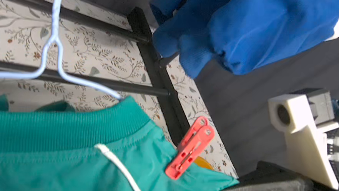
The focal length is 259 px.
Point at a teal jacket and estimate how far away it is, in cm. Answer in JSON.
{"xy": [12, 175], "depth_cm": 17.4}
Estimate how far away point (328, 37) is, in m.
0.288
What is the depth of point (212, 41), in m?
0.264
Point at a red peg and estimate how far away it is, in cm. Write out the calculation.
Location: (191, 147)
Edge pixels: (170, 177), (210, 121)
Span in pixels = √((210 − 170)² + (177 − 121)²) = 69 px
Physical span ≈ 5.9 cm
Depth = focal length × physical span / span in pixels = 259 × 5.9 / 69 = 22.1 cm
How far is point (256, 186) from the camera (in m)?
0.237
